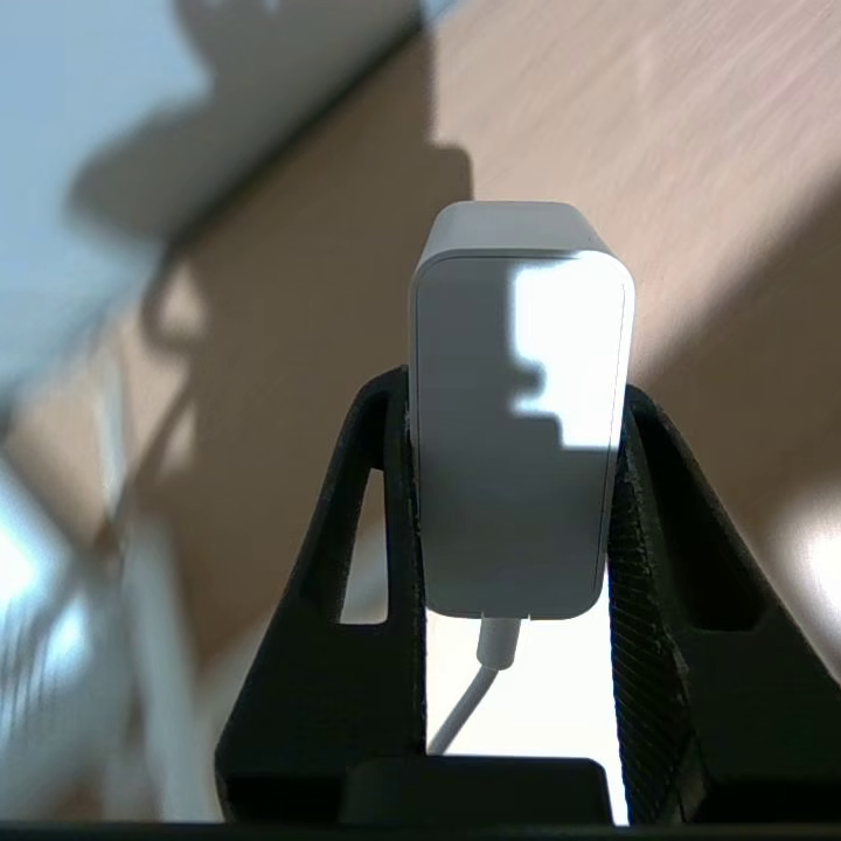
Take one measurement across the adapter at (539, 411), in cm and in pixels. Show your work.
True size ≈ 2.9 cm
Edge pixels: (409, 408), (623, 413)
Size in pixels = √((623 - 409)² + (413 - 408)²) = 214 px
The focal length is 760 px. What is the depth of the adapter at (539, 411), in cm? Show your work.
Depth = focal length × true size / size in pixels = 760 × 2.9 / 214 = 10.3 cm
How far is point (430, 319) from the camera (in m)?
0.10
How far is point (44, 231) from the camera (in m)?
0.23
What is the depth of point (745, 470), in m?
0.28
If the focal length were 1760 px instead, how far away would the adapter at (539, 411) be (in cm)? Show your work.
Depth = focal length × true size / size in pixels = 1760 × 2.9 / 214 = 23.9 cm
